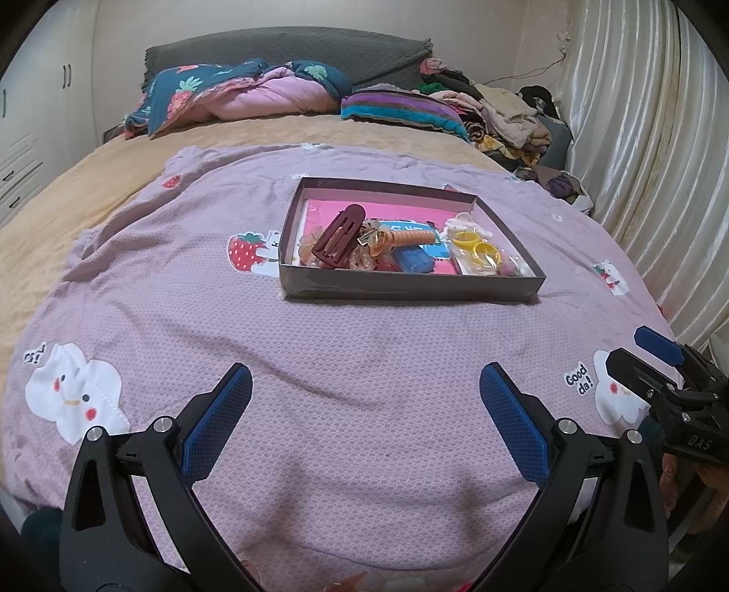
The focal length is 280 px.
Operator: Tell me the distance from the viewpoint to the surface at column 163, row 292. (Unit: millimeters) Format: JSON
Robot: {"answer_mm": 243}
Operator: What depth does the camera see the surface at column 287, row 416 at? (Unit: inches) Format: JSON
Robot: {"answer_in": 7.1}
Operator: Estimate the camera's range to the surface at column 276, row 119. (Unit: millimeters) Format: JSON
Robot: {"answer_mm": 998}
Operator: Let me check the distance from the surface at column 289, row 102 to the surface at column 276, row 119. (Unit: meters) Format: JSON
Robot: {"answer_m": 0.135}
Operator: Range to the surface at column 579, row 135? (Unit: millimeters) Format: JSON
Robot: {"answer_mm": 1268}
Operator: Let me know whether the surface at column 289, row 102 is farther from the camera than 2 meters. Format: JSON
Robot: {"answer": false}
